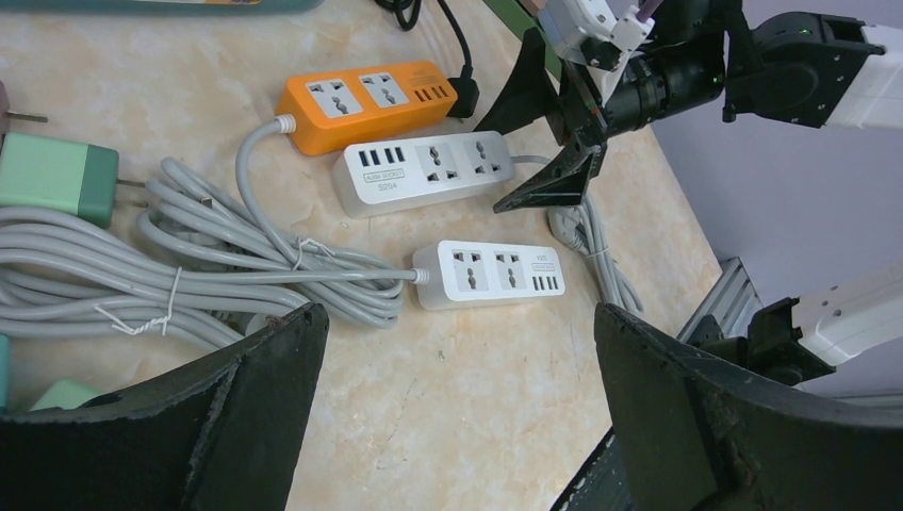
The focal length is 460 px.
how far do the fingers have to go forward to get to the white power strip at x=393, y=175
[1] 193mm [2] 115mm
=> [1]
